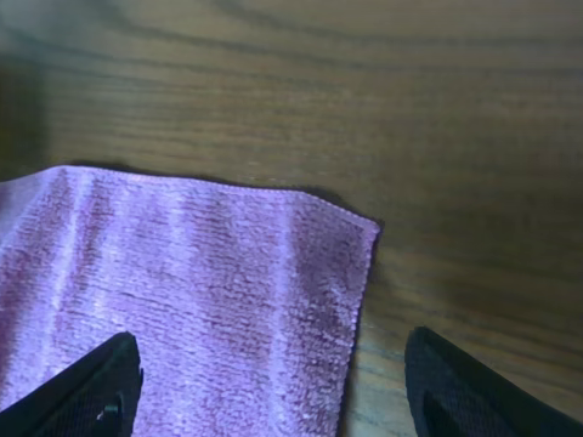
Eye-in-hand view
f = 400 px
- How far from the camera would you say point (x=414, y=369) is? Tell me briefly.
- Maybe 0.092 m.
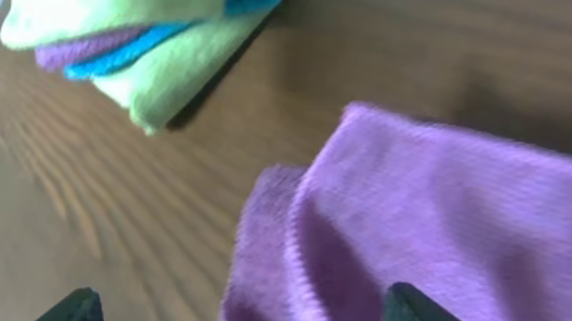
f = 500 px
- How far from the camera would you say point (x=441, y=62) is? Tell me briefly.
- Maybe 0.222 m.
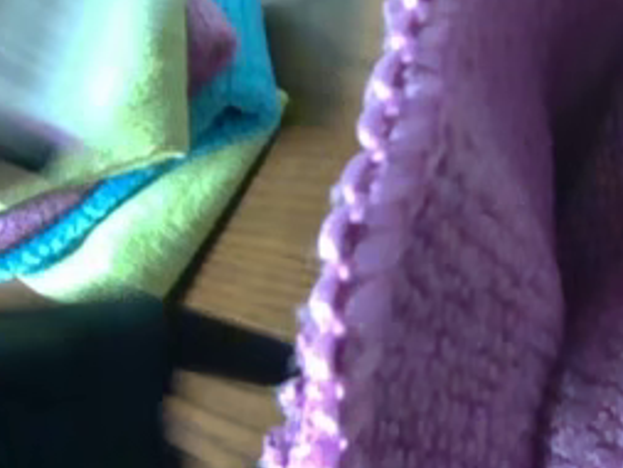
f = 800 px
- How far from the camera would you say point (x=8, y=77) is? Tell me briefly.
- Maybe 0.137 m.
